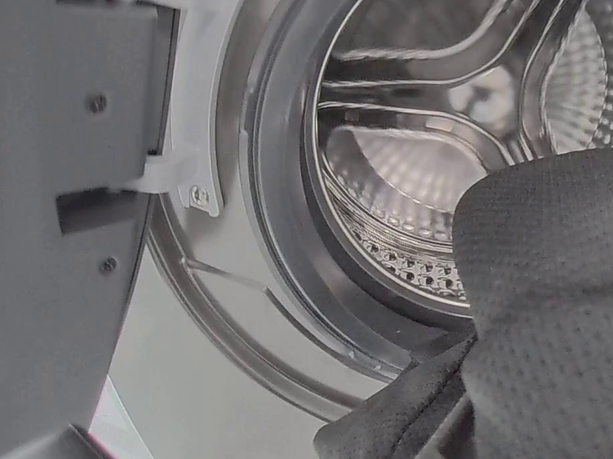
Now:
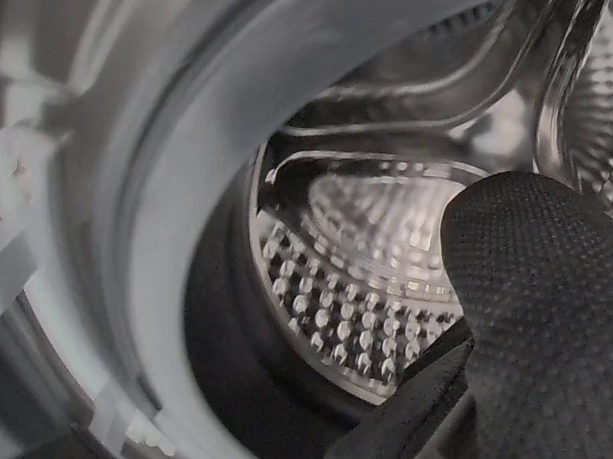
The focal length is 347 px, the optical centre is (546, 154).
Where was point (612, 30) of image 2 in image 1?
[587, 26]
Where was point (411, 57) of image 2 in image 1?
[424, 30]
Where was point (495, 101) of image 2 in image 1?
[489, 69]
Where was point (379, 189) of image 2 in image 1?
[387, 142]
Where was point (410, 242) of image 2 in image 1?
[405, 189]
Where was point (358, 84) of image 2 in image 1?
[377, 48]
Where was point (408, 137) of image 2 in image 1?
[414, 96]
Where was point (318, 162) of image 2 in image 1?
[338, 112]
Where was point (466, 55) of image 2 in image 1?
[468, 31]
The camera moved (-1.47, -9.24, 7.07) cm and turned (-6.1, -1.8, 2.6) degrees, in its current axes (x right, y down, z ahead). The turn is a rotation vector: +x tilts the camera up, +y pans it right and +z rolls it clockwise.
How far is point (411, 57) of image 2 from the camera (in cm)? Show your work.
Same point in image 1: (424, 30)
Lens distortion: too large to triangulate
Estimated depth: about 30.9 cm
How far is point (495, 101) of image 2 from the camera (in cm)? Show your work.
Same point in image 1: (489, 69)
Lens distortion: small
Without the rotation = (489, 69) rotated by (6.1, 1.8, -2.6) degrees = (494, 32)
Shift in y = 32 - 101 = -69 px
Pixels from centre = 32 - 154 = -122 px
Depth = (focal length * move down - pixels from centre * move ahead) / shift = (347 * (-9.24) - (-122) * 7.07) / (-69) = (-3206.28 - (-862.54)) / (-69) = -2343.74 / (-69) = 34.0 cm
